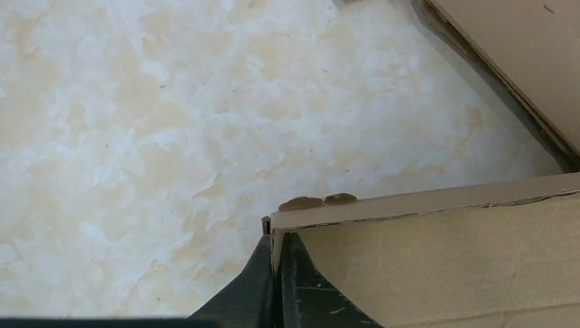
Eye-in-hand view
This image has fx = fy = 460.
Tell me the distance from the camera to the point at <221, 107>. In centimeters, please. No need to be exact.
about 36 cm
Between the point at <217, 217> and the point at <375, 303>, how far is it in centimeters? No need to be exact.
about 20 cm
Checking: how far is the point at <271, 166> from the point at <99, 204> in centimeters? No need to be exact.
about 13 cm
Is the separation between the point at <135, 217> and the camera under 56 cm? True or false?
true
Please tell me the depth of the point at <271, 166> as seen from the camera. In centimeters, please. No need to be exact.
about 36 cm
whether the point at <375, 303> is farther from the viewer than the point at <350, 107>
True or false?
false
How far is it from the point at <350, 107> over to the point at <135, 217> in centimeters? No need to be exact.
about 19 cm
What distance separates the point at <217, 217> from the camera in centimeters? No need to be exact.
about 34 cm
